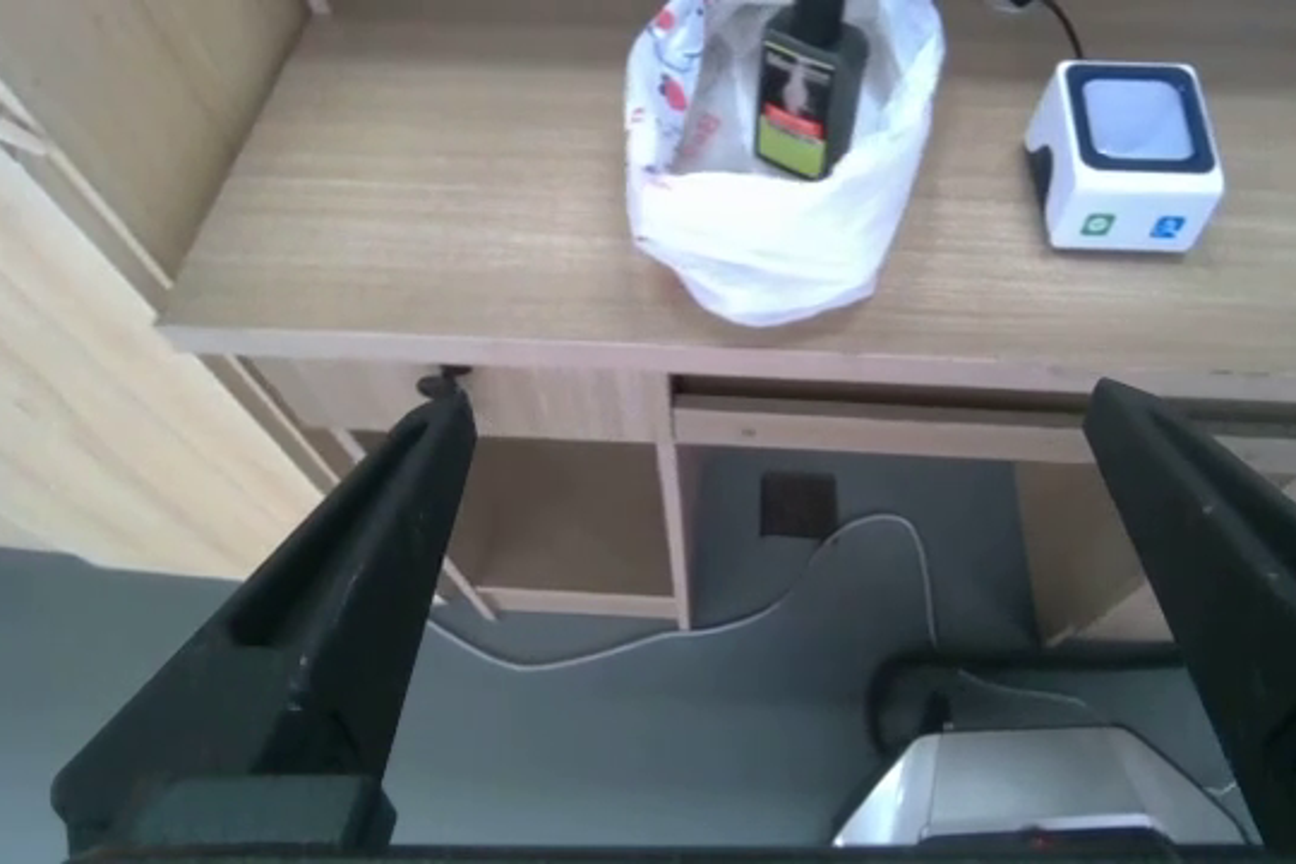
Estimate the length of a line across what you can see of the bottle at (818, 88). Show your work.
Actual span: about 6.5 cm
Edges: (758, 82), (858, 93)
Span in the image = sqrt((858 - 758)^2 + (93 - 82)^2) = 101 px
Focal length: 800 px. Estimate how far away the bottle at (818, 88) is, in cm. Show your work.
Depth = focal length * actual span / span in the image = 800 * 6.5 / 101 = 51.5 cm
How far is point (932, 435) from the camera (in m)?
0.590
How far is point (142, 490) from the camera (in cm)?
82.8
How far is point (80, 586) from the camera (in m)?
1.156
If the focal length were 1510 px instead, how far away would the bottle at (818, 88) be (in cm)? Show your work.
Depth = focal length * actual span / span in the image = 1510 * 6.5 / 101 = 97.2 cm
